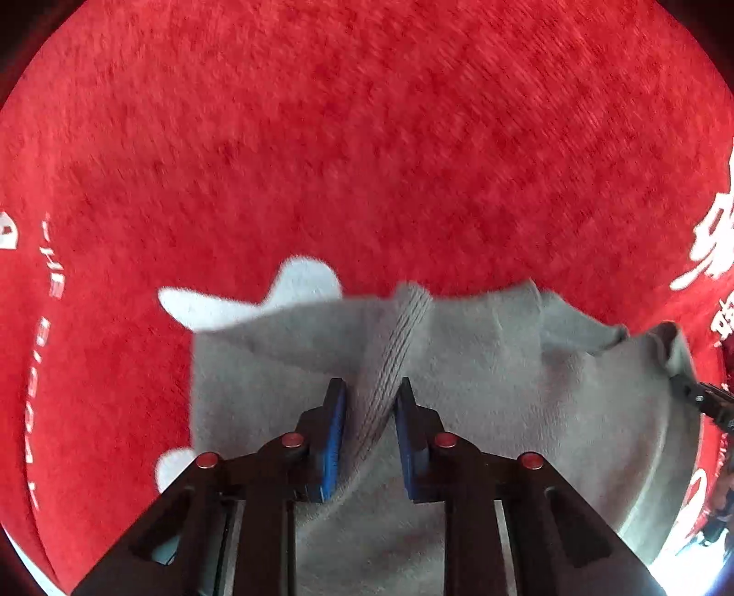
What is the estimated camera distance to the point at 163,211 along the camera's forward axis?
9.7cm

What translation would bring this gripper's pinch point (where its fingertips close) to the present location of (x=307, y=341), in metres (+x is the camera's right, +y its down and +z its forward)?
(-0.028, -0.020, 0.000)

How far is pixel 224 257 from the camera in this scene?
120mm

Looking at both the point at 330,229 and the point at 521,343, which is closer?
the point at 330,229

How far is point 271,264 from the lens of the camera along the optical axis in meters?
0.123

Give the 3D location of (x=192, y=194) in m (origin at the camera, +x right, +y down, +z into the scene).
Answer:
(-0.073, -0.048, 0.094)

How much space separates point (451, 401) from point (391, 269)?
6.7 cm

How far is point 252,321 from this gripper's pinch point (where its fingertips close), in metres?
0.065

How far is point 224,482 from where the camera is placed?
62mm

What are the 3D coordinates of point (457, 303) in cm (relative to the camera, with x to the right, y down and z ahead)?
(4.6, -0.4, 13.9)

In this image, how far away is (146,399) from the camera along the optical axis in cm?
12.2

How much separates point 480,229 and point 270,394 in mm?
118

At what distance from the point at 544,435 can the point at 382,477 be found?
87 mm

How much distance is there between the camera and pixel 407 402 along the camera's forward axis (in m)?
0.097

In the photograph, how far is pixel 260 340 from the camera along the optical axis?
0.428 feet

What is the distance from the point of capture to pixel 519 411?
12.3cm

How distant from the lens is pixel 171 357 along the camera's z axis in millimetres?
131

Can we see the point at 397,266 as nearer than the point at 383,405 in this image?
No

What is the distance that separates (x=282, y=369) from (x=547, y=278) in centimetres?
14.5

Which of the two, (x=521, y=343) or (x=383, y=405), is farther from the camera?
(x=521, y=343)

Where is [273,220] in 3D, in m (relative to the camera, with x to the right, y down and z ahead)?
(-0.038, -0.037, 0.107)

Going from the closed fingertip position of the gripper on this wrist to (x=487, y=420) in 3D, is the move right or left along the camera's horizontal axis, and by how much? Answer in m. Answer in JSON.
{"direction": "right", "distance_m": 0.058}

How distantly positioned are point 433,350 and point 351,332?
0.039m

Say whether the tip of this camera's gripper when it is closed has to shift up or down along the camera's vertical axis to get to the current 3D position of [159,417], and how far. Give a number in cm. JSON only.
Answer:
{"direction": "down", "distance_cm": 2.5}

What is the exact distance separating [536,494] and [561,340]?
0.128 m
